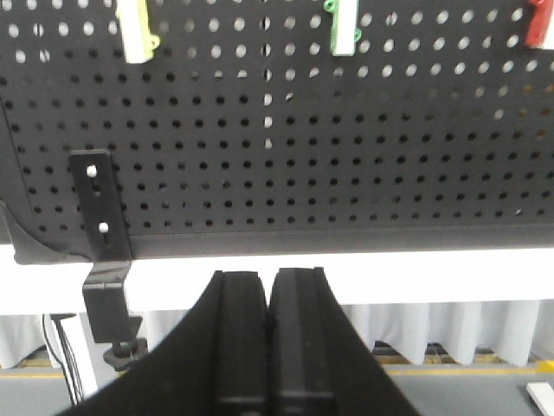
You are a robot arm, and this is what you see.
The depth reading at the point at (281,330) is 8 centimetres.
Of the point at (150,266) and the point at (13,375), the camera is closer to the point at (150,266).
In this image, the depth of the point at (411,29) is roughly 27 centimetres.
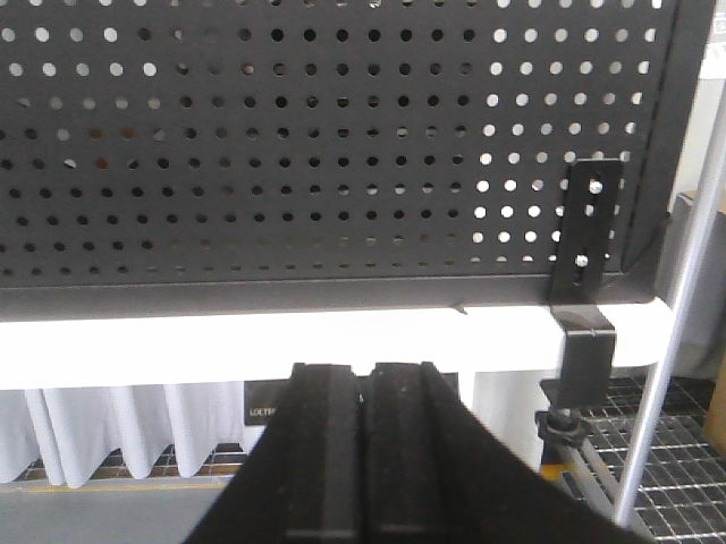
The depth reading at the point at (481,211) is 33 centimetres.
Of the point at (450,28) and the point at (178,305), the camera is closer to the point at (450,28).
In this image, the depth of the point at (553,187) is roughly 32 centimetres.
